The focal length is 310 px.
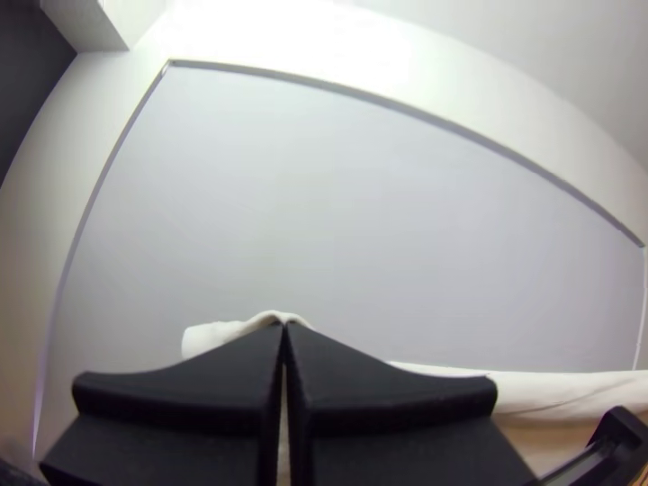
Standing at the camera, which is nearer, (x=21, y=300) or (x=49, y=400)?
(x=49, y=400)

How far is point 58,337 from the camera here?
558 millimetres

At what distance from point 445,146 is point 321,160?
0.329 metres

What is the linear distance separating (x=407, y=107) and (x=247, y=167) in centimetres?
43.9

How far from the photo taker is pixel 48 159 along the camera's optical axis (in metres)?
0.709

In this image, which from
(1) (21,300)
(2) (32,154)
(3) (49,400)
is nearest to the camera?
(3) (49,400)

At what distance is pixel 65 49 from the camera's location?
70.2cm

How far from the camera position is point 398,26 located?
0.852 metres

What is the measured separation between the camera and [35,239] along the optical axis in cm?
66.0

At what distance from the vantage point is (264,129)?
2.331 feet

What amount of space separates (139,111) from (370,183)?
693 millimetres

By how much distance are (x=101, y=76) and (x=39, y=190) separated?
1.531ft

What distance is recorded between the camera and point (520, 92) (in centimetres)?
82.2

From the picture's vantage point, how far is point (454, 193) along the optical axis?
70.1cm

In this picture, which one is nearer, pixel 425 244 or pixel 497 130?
pixel 425 244

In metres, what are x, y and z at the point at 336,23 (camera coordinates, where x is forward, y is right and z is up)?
(0.843, 0.066, 0.722)

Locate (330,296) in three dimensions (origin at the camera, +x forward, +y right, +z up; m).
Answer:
(0.627, 0.015, -0.109)

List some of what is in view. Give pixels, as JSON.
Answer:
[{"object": "shirt", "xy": [555, 392]}]
